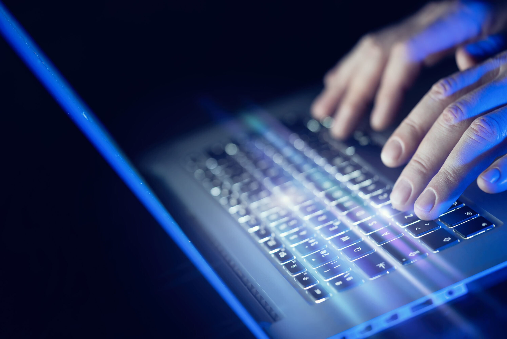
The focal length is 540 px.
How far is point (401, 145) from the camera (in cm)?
35.3
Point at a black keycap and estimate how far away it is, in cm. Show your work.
Pixel: (404, 251)
Edge pixels: (383, 244), (425, 256)
Apparent size = √((425 − 383)² + (256 − 244)²) = 44 px
Real size ≈ 2.5 cm
Depth = focal length × real size / apparent size = 540 × 2.5 / 44 = 30.7 cm
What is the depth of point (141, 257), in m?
0.333
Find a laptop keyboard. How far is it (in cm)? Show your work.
Pixel: (322, 209)
Edge pixels: (187, 158), (471, 237)
Apparent size = √((471 − 187)² + (237 − 158)²) = 295 px
Real size ≈ 19.1 cm
Depth = focal length × real size / apparent size = 540 × 19.1 / 295 = 35.0 cm
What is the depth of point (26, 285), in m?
0.309
